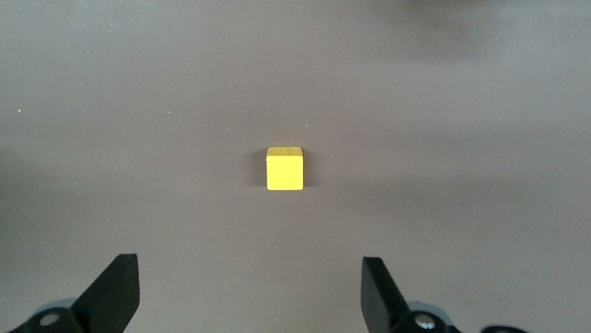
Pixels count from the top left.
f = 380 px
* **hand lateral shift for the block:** Right by 2.2 cm
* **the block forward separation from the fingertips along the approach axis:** 35.0 cm
